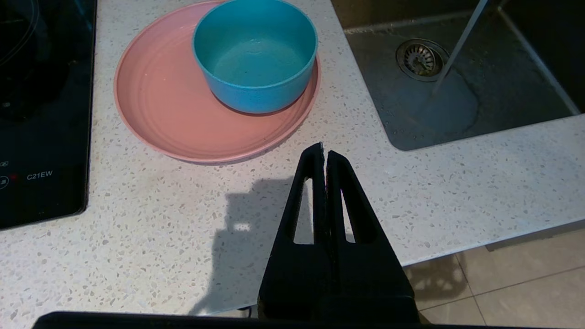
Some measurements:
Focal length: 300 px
Query: Can you tell me whether the spot at (216,204) or the spot at (114,62) is closer to the camera? Reply in plain English.
Result: It looks like the spot at (216,204) is nearer.
Query: Tell me the distance from the camera to the plate at pixel (173,119). Round it. Reply in plain English.
Result: The camera is 29 cm from the plate at pixel (173,119).
Query: Has the spot at (373,156) got more than 50 cm of space between it and the camera? True or false?
Result: False
Query: For this image, determine the depth of the spot at (416,272). Round it. Reply in plain English.
Result: Roughly 103 cm.
Query: Looking at this photo, what's the depth of the spot at (523,230)? Round it. Reply in plain English.
Result: I'd estimate 26 cm.
Query: How much distance separates the camera from the spot at (186,216)? Round it. Reply in plain English.
Result: It's about 26 cm away.
Query: Guess how far the spot at (13,214) is from the lens. Round it. Reply in plain English.
Result: Somewhere near 25 cm.
